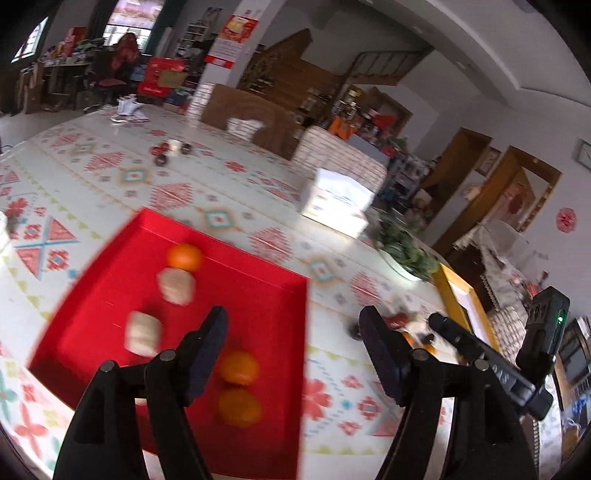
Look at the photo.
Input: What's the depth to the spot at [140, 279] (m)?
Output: 0.20 m
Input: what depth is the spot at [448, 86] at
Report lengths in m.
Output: 2.86 m
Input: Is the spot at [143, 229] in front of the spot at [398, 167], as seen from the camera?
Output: Yes
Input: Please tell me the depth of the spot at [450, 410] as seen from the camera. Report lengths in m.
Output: 0.25 m
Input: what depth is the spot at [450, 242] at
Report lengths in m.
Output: 2.39 m
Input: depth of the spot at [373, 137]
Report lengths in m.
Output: 2.65 m
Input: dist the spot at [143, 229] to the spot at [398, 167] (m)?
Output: 4.15 m
